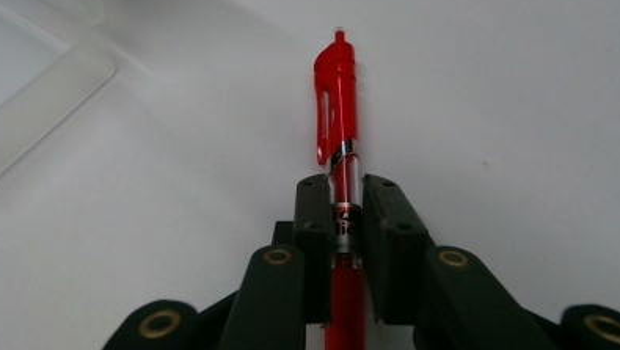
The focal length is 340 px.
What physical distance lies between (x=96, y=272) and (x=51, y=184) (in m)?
0.039

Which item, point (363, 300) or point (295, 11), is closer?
point (363, 300)

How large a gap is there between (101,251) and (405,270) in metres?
0.098

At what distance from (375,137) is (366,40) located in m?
0.049

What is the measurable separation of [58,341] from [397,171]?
0.393 feet

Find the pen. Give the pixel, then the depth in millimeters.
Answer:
(336, 107), 105 millimeters

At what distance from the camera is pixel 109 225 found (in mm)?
115

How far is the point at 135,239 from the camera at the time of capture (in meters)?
0.113

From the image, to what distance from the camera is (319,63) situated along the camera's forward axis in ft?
0.403

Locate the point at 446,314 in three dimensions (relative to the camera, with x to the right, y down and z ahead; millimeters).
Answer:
(22, 23, 55)

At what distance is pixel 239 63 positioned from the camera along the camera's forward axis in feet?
0.470

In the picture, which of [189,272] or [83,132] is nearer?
[189,272]

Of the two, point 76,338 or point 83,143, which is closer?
point 76,338

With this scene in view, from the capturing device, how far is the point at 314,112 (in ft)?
0.437

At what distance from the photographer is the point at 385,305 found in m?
0.070

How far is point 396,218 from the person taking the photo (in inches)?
2.83

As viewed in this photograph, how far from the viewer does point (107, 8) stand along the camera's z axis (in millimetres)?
157

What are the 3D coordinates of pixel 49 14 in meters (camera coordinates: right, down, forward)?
(-0.119, -0.073, 0.155)
